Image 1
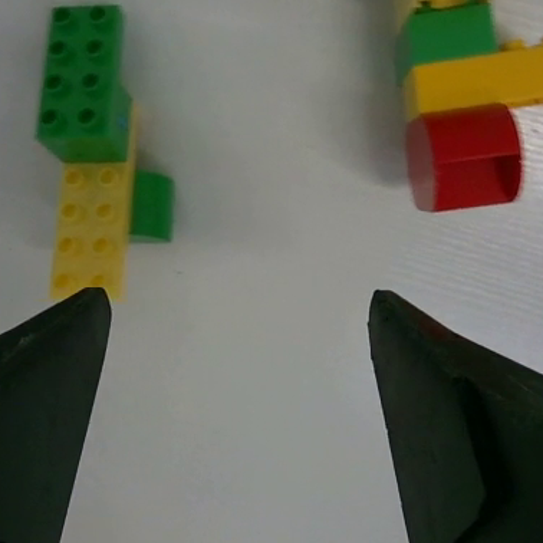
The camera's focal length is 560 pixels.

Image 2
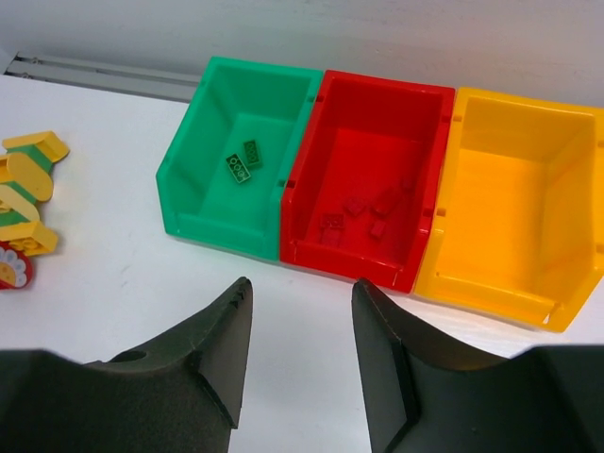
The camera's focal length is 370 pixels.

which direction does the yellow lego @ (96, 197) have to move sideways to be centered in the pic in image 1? right
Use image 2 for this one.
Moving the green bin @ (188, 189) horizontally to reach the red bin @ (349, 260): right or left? right
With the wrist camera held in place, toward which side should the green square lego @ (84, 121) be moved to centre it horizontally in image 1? right
